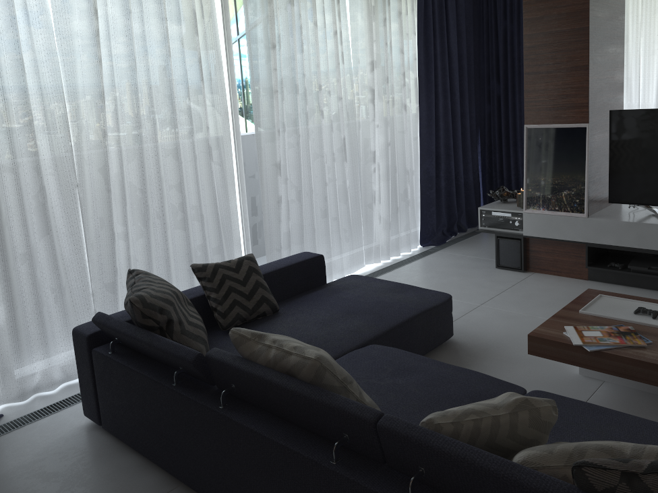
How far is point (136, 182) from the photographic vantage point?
3.62 meters

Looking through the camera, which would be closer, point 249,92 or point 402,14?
point 249,92

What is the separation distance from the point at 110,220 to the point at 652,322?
9.66ft

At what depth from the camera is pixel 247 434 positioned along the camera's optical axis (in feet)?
6.81

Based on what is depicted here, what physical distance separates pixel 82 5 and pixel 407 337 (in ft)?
8.46

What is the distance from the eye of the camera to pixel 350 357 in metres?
2.85

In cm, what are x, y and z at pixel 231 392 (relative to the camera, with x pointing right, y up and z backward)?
(-36, -54, -227)

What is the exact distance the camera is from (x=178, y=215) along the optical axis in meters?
3.86

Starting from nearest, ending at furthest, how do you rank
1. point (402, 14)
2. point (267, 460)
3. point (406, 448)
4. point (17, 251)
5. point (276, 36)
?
point (406, 448), point (267, 460), point (17, 251), point (276, 36), point (402, 14)

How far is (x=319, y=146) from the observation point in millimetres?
4652

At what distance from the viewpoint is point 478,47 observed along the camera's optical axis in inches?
245

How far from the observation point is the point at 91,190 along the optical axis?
346 cm

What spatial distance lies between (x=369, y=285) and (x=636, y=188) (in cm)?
216

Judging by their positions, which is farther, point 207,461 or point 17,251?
point 17,251

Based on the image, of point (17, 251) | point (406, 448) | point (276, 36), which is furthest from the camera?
point (276, 36)

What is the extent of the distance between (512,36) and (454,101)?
0.92 metres

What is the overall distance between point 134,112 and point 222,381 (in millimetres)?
1954

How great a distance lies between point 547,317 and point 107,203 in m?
2.86

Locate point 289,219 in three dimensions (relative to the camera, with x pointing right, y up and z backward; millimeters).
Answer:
(-298, 203, -4509)

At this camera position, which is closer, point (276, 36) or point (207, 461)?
point (207, 461)

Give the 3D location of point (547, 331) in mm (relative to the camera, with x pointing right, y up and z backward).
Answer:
(1048, -407, -2897)

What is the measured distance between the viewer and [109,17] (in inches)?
133

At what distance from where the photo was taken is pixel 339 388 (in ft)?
6.70
